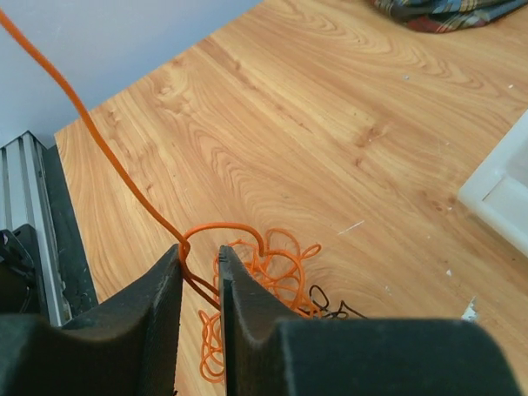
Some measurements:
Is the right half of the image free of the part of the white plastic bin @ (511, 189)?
no

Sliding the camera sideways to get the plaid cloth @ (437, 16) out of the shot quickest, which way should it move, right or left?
left

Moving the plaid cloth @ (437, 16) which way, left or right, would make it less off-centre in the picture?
left

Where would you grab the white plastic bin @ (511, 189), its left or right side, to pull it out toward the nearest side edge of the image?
right

